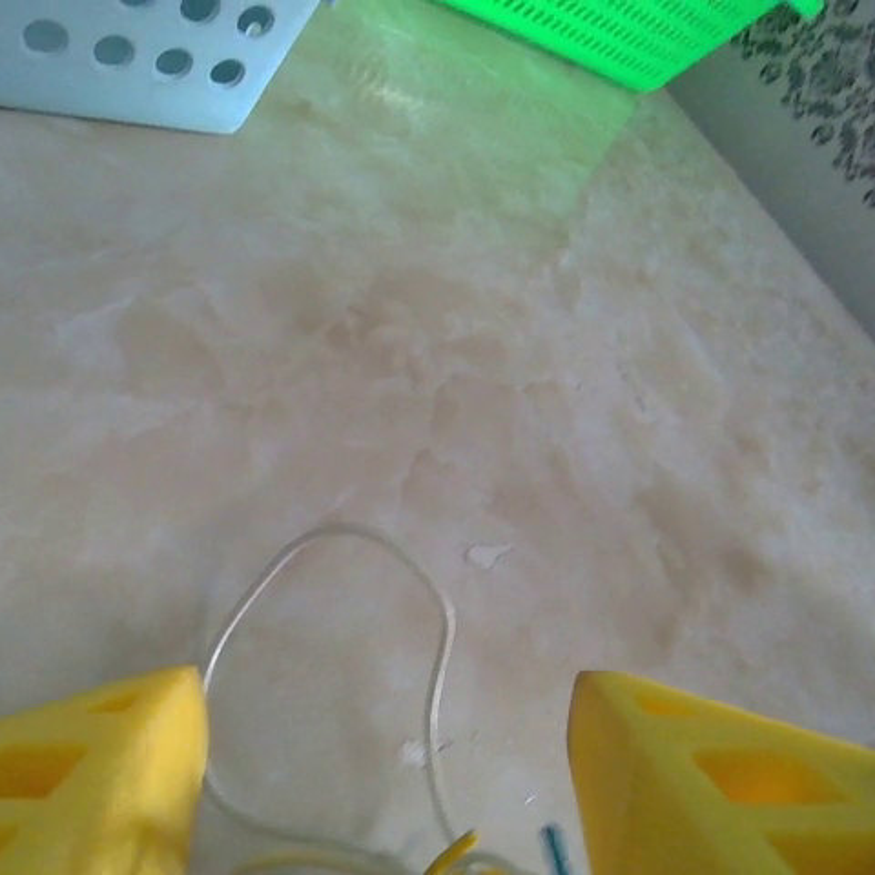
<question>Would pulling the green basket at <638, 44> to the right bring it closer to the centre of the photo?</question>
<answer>no</answer>
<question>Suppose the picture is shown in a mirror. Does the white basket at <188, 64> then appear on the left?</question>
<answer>no</answer>
